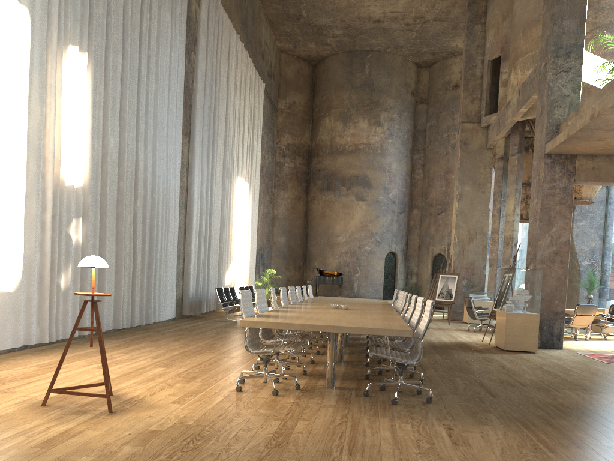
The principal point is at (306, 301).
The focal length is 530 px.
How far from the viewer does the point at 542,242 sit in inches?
413

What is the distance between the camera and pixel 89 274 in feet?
27.9

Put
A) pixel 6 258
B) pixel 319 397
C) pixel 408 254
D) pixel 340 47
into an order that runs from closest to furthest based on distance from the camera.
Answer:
pixel 319 397 < pixel 6 258 < pixel 340 47 < pixel 408 254

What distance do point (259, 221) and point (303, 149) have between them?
18.9ft

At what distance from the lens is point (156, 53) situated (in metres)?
10.7

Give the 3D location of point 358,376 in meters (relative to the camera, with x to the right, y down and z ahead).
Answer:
(0.63, 0.92, 6.49)

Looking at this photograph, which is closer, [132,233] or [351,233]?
[132,233]

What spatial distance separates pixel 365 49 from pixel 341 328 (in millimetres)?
22313

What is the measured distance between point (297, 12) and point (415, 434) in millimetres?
20776

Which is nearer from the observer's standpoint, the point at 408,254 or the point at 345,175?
the point at 345,175

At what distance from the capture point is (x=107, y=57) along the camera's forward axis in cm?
877

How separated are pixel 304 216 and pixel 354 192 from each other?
307 centimetres

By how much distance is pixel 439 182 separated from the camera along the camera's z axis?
24.5m

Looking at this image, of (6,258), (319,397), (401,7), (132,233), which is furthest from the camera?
(401,7)

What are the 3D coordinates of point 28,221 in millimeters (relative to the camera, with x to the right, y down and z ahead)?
(-3705, -1064, 7010)

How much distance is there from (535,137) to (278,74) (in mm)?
16235

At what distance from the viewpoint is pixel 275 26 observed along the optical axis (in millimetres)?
21931

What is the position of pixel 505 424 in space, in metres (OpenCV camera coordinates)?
(1.72, 1.06, 4.58)

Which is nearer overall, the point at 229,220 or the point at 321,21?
the point at 229,220

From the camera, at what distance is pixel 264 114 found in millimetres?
21726

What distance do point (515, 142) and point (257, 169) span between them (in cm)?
929

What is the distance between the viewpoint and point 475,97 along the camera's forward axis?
17.3 m

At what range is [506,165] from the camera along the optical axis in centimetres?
1815
